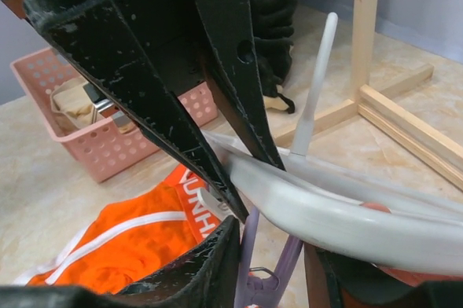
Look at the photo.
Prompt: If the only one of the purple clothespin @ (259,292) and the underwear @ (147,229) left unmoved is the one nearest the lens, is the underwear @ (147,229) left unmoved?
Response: no

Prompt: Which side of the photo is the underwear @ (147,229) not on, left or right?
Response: right

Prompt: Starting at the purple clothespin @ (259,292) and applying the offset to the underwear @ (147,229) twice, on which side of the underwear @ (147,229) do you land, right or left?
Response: left

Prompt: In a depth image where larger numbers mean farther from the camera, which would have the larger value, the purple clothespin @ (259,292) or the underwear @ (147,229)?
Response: the underwear

